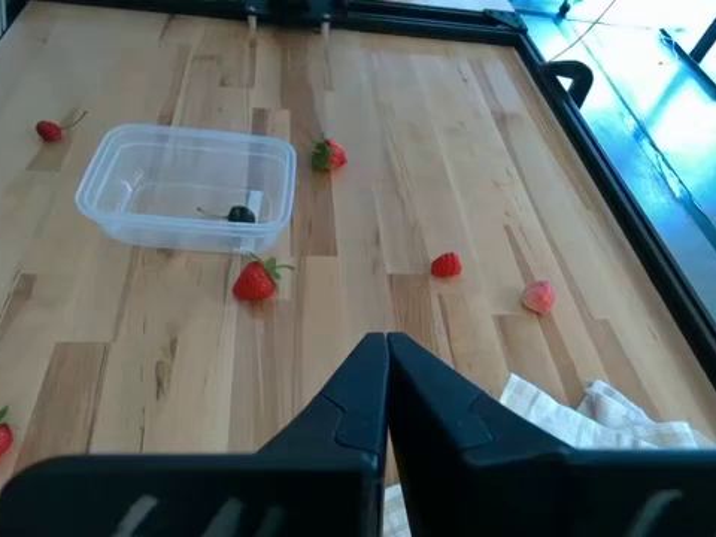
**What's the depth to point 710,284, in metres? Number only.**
1.741

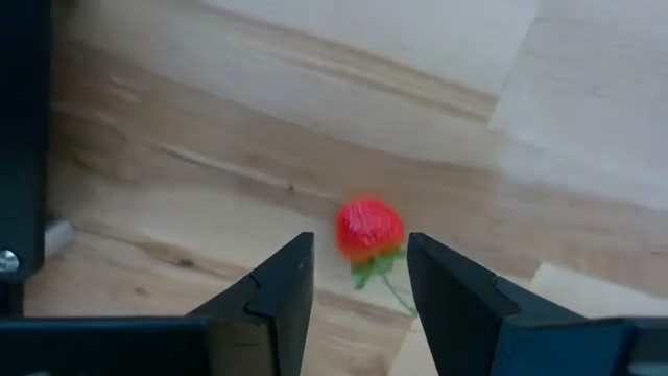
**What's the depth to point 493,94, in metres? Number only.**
0.123

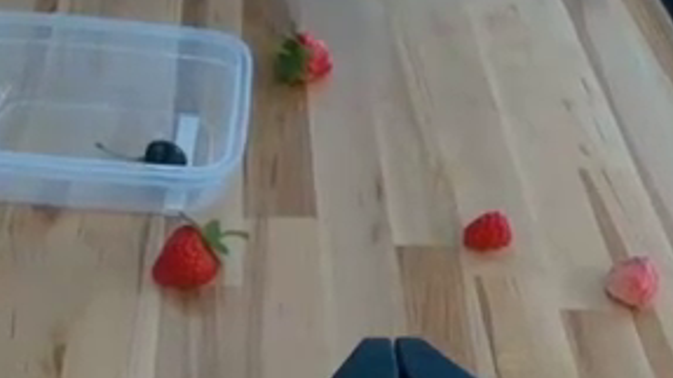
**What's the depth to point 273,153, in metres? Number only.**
0.485

